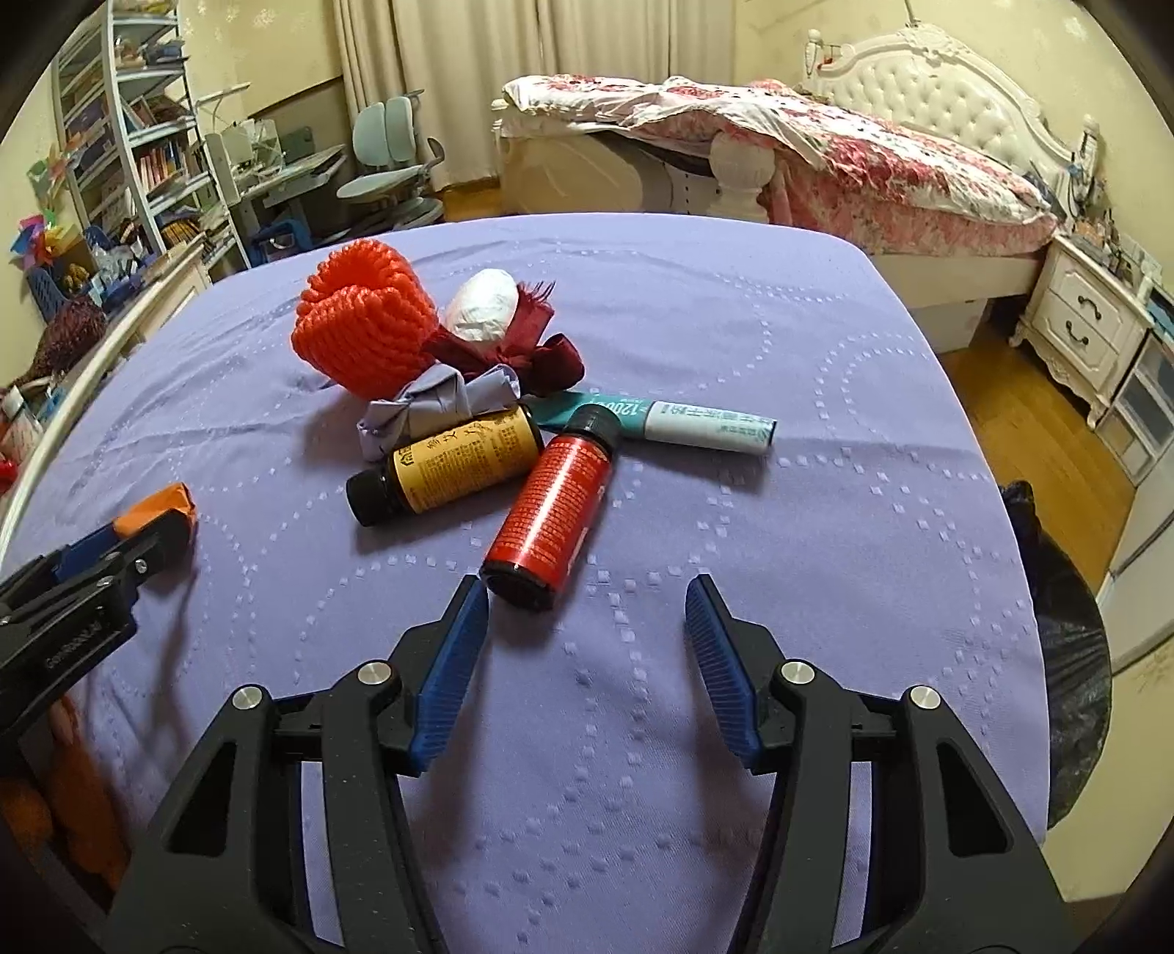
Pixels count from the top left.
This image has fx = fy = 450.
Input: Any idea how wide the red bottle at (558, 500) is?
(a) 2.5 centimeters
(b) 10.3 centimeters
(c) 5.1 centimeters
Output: a
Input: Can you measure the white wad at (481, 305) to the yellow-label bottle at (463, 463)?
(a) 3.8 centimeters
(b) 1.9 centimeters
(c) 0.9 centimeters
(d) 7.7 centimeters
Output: d
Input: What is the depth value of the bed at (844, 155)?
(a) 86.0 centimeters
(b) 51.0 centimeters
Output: b
